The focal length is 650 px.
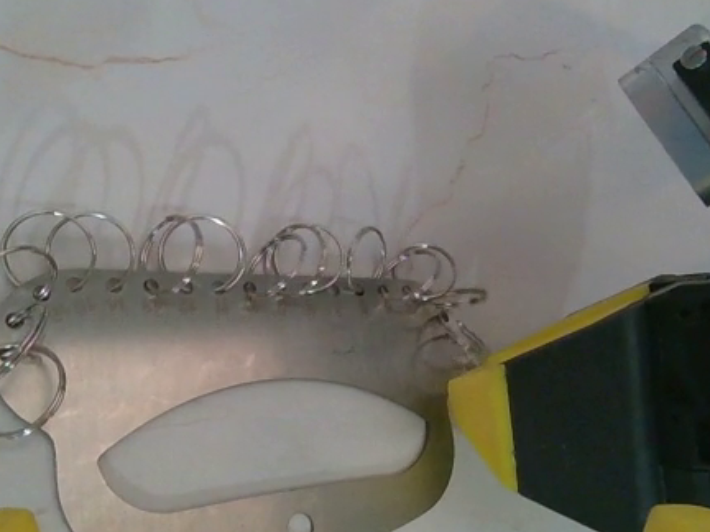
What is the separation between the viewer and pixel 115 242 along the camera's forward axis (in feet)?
0.59

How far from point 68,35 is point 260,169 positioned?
7.2 cm

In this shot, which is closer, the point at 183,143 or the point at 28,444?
the point at 28,444

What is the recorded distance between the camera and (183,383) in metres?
0.17

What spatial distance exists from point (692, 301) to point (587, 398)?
0.03m

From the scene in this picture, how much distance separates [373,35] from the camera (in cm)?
28.2

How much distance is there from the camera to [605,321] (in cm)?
15.2

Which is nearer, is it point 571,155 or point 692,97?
point 692,97

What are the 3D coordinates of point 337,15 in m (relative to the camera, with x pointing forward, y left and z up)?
(0.275, 0.007, 0.104)

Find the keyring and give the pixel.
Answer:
[234, 506]

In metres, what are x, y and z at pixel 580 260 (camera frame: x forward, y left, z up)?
(0.296, -0.102, 0.002)

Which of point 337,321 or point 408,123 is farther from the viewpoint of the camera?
point 408,123

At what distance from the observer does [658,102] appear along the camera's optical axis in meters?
0.17

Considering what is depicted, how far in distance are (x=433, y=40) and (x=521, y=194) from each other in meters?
0.08

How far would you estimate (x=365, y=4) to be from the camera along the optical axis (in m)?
0.29

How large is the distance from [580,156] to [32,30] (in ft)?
0.83

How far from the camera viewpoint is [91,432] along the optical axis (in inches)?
6.10

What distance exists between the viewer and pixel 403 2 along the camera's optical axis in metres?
0.30
